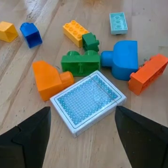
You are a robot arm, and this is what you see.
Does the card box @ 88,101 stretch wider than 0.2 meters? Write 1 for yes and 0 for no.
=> 0
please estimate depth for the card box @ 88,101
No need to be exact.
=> 0.22 meters
